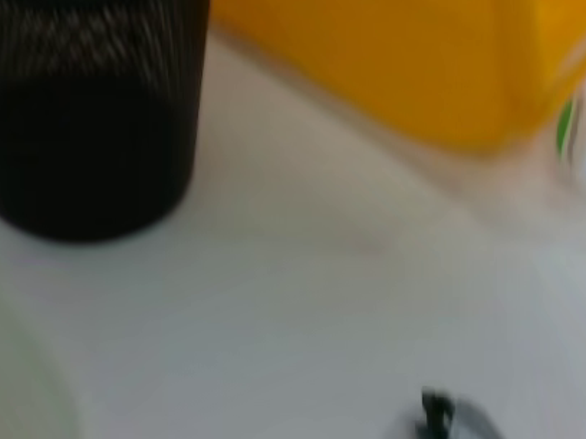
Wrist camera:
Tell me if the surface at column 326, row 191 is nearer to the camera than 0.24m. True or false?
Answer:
False.
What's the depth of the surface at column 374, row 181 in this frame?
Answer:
0.339m.
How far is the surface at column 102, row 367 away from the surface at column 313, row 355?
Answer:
0.068m.
